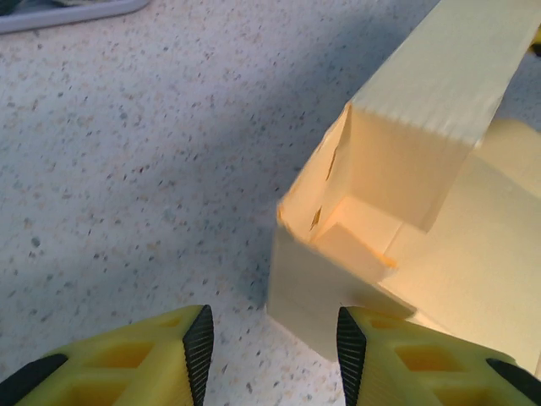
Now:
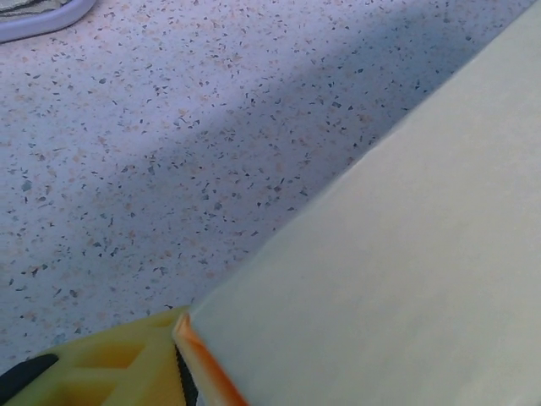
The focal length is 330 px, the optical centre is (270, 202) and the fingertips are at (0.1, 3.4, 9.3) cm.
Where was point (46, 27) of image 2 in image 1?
[121, 9]
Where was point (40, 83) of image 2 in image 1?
[120, 48]
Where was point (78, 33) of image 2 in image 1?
[141, 17]
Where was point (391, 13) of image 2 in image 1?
[359, 11]
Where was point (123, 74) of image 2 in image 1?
[180, 44]
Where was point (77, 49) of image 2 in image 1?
[143, 27]
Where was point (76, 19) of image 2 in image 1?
[142, 6]
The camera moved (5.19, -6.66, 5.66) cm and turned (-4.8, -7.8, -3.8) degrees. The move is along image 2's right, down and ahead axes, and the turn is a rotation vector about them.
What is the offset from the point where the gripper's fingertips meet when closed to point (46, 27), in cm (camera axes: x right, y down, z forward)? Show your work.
In image 1: (121, 9)
Lens distortion: small
Corrected for the turn = (121, 9) rotated by (4.8, 7.8, 3.8) degrees = (180, -28)
Disparity in x = 180 − 46 = 134 px
Pixels from centre = 180 − 270 = -90 px
Depth = (focal length × move right − pixels from centre × move ahead) / disparity = (330 × 5.19 − (-90) × 5.66) / 134 = (1712.7 − (-509.4)) / 134 = 2222.1 / 134 = 16.6 cm
Right of the camera ≈ -11.4 cm
Down from the camera ≈ -8.9 cm
From the fingertips = (right, down, depth) − fingertips = (-11.4, -8.9, 16.6) − (0.1, 3.4, 9.3) = (-11.5, -12.3, 7.3) cm
Between the fingers? no
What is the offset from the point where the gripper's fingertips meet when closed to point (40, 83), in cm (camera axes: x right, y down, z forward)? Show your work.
In image 1: (120, 48)
Lens distortion: small
Corrected for the turn = (120, 48) rotated by (4.8, 7.8, 3.8) degrees = (177, 13)
Disparity in x = 177 − 40 = 137 px
Pixels from centre = 177 − 270 = -93 px
Depth = (focal length × move right − pixels from centre × move ahead) / disparity = (330 × 5.19 − (-93) × 5.66) / 137 = (1712.7 − (-526.38)) / 137 = 2239.08 / 137 = 16.3 cm
Right of the camera ≈ -11.5 cm
Down from the camera ≈ -6.0 cm
From the fingertips = (right, down, depth) − fingertips = (-11.5, -6.0, 16.3) − (0.1, 3.4, 9.3) = (-11.6, -9.4, 7.0) cm
Between the fingers? no
